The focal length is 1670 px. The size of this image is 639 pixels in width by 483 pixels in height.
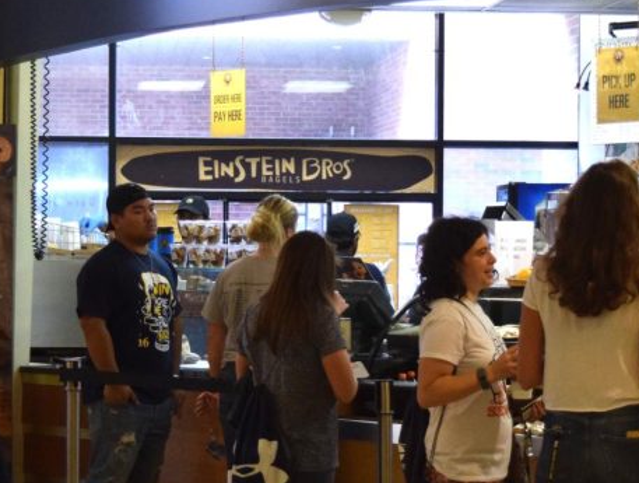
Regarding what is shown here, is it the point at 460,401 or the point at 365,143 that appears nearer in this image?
the point at 460,401

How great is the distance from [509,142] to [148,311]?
5633mm

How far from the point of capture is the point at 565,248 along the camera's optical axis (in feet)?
13.6

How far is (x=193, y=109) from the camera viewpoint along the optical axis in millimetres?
12033

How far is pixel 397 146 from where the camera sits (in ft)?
39.2

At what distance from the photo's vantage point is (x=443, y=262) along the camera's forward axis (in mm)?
4602

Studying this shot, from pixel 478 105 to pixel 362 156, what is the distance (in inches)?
36.5

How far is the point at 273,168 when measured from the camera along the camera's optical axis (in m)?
11.9

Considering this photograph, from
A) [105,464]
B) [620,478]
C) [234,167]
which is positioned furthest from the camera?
[234,167]

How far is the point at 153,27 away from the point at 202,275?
47.8 inches

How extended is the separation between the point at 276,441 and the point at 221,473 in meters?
2.26

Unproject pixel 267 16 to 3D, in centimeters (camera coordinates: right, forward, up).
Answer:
(-23, 762, 102)

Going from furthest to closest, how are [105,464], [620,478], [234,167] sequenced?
1. [234,167]
2. [105,464]
3. [620,478]

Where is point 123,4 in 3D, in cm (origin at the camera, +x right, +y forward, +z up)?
(-95, 814, 114)

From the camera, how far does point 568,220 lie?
13.6 ft

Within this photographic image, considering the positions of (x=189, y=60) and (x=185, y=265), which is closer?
(x=185, y=265)

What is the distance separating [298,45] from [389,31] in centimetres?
67

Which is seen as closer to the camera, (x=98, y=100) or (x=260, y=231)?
(x=260, y=231)

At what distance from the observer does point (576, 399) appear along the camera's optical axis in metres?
4.10

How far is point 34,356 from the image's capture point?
8458 millimetres

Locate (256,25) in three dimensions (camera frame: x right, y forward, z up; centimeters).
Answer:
(-45, 1215, 156)

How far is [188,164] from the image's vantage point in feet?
39.1

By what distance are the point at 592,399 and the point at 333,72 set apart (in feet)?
27.1
